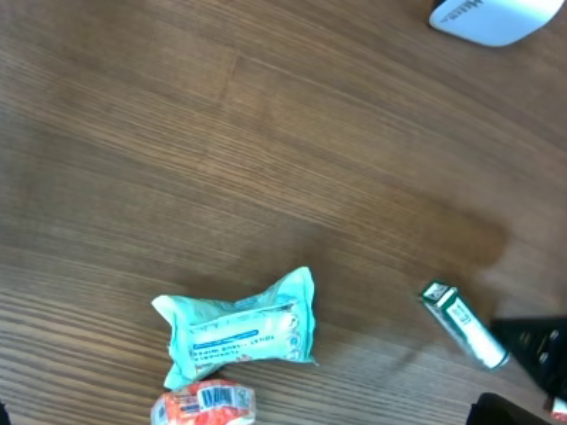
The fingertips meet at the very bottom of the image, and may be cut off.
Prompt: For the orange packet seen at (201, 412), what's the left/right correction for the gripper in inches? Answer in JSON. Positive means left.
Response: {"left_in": 1.1}

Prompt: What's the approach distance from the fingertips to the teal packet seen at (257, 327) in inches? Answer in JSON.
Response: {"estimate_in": 8.2}

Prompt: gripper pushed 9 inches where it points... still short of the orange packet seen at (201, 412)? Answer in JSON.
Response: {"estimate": false}

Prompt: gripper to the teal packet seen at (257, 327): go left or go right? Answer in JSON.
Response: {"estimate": "right"}

